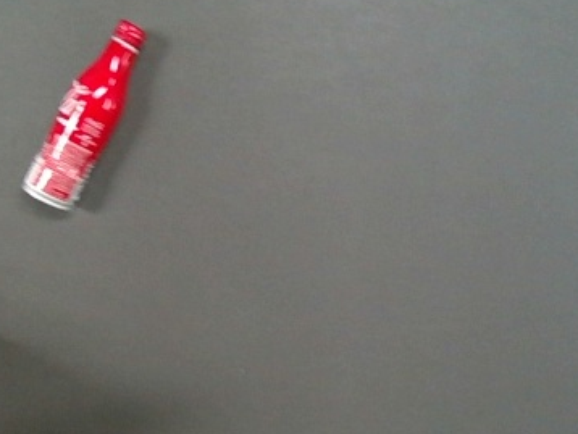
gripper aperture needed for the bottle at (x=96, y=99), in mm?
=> 53 millimetres
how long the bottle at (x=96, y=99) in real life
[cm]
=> 19.2 centimetres
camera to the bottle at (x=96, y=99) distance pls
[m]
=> 0.589 metres
